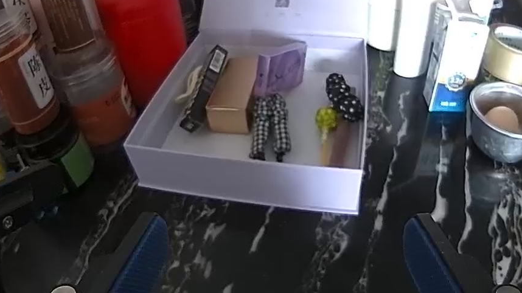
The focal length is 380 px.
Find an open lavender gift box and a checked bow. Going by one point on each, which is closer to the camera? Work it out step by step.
Open lavender gift box: pixel (246, 181), depth ≈ 32.9 cm
Checked bow: pixel (270, 126), depth ≈ 40.7 cm
Compare the depths: 32.9 < 40.7
Closer to the camera: open lavender gift box
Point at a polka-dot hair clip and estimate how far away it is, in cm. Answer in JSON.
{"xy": [346, 96], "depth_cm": 38.8}
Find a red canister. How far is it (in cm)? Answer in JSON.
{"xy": [142, 29], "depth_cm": 39.4}
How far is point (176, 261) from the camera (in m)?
0.30
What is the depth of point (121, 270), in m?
0.08
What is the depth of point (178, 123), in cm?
43.4
